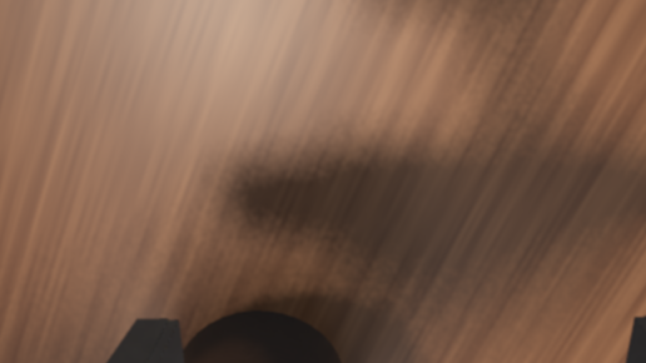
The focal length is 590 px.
Lining my fingers up with the spot at (51, 178) takes a sideways move of 10 cm left.
Measured from the fingertips, the spot at (63, 143) is 13 cm away.
The fingertips would draw level with the spot at (51, 178) after a forward move of 8 cm.
